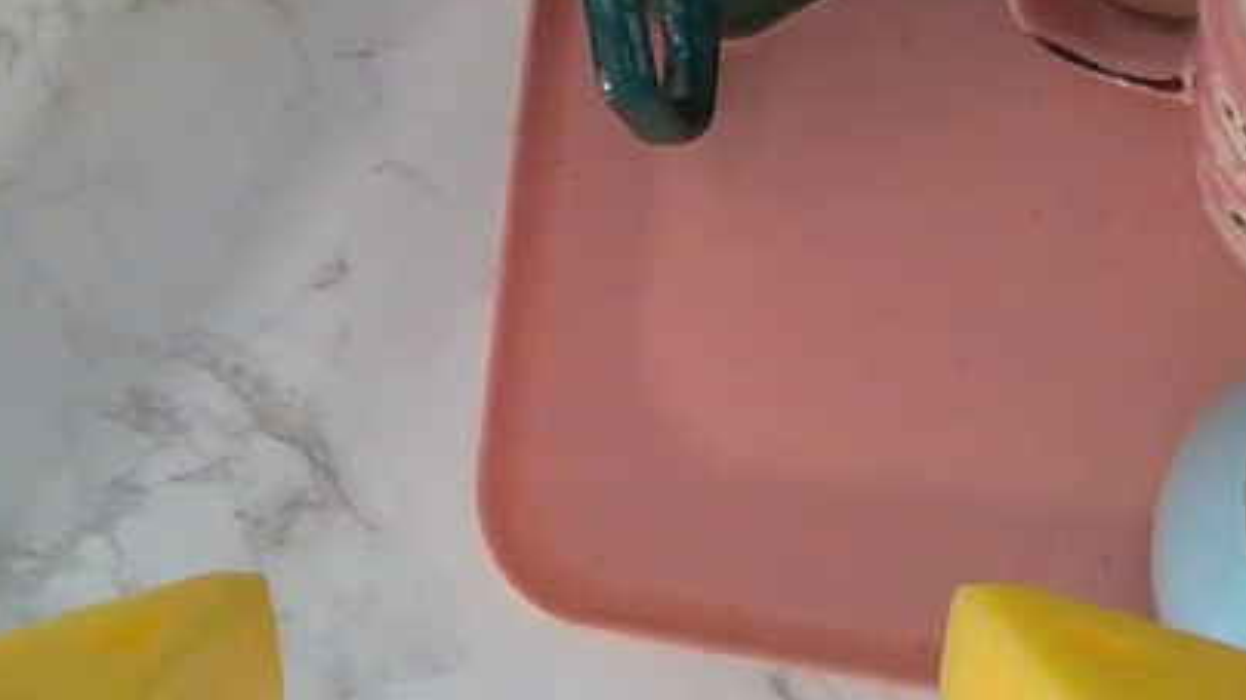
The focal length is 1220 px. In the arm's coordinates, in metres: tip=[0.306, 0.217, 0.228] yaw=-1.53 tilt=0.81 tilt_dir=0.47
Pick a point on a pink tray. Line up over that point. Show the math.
Pink tray: at (852, 408)
Spot straight below the gripper: (986, 564)
Error right in the picture ≈ -0.030 m
Error up in the picture ≈ 0.037 m
Picture right, in the arm's axes = (cos(yaw), sin(yaw)) = (cos(-1.53), sin(-1.53)) = (0.041, -0.999)
Picture up, in the arm's axes = (-sin(yaw), cos(yaw)) = (0.999, 0.041)
Move = error right × picture right + error up × picture up = -0.030 × (0.041, -0.999) + 0.037 × (0.999, 0.041) = (0.036, 0.031) m
Goal = tip + move = (0.306, 0.217) + (0.036, 0.031) = (0.342, 0.248) m
Length of the move = √(0.036² + 0.031²) = 0.048 m
Lined up to begin with (within 0.02 m)? 0.048 ≥ 0.02, so no
